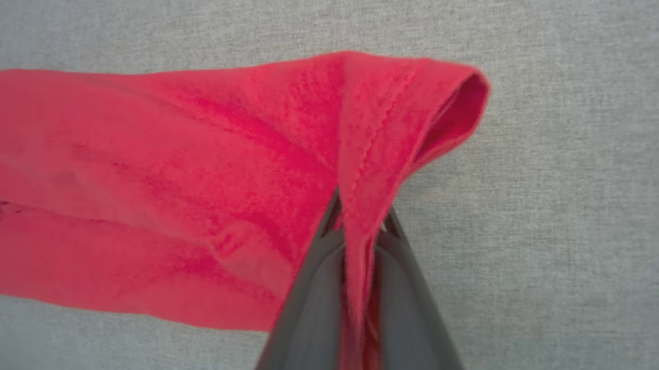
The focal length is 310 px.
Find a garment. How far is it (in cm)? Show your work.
Pixel: (167, 158)
Endpoints: (196, 326), (220, 70)
Size in the image = √((220 − 196)² + (326 − 70)²) = 257 px
True size ≈ 13.4 cm
Depth = focal length × true size / size in the image = 310 × 13.4 / 257 = 16.2 cm
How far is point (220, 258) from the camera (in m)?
0.148
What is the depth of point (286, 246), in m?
0.143
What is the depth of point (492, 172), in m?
0.131
